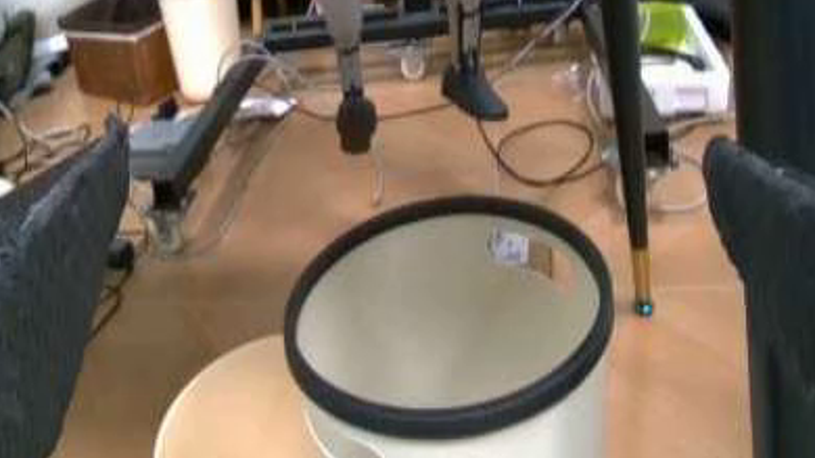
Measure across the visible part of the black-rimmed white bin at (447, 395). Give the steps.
Physical span ≈ 17.9 cm
Opposite edges: (306, 397), (603, 394)
Span in the image = sqrt((603 - 306)^2 + (397 - 394)^2) = 297 px
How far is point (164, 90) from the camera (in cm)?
219.9
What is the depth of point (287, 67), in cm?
212.2
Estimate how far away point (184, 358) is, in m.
1.180
